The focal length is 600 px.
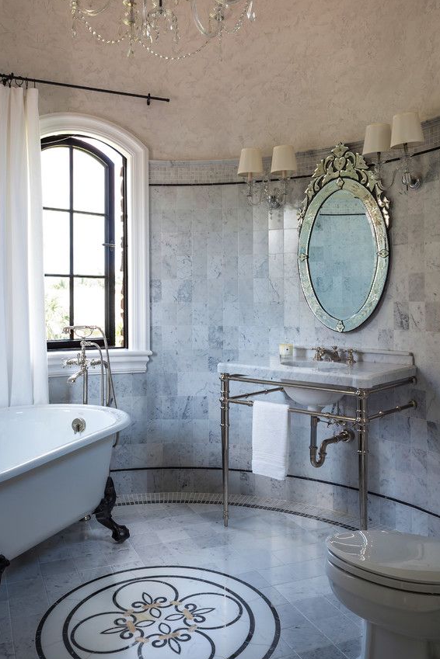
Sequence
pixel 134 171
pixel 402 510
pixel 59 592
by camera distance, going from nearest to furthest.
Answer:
pixel 59 592, pixel 402 510, pixel 134 171

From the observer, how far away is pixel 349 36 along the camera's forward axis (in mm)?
3370

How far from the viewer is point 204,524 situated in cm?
332

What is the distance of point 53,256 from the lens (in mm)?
3747

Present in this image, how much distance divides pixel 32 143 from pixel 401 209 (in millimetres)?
2074

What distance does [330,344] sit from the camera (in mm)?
3495

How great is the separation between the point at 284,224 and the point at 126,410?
152 cm

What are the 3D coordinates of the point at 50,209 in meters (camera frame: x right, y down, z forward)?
(-1.06, -0.75, 3.72)

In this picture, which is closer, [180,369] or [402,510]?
[402,510]

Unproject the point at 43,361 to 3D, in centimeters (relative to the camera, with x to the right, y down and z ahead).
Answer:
(-101, 18, 339)

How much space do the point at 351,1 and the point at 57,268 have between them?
2.32m

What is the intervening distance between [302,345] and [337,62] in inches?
65.0

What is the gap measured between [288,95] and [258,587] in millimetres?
2773

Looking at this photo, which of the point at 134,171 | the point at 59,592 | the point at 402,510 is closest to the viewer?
the point at 59,592

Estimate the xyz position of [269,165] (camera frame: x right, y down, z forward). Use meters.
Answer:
(0.31, -1.02, 3.71)

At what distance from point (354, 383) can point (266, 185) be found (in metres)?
1.52

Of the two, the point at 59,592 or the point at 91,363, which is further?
the point at 91,363

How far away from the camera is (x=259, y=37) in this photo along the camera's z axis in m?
3.67

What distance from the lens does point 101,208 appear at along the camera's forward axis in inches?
152

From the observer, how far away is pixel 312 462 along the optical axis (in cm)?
334

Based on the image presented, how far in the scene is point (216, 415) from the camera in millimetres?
3846

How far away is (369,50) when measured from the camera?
3.28 metres

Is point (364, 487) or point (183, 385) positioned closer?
point (364, 487)
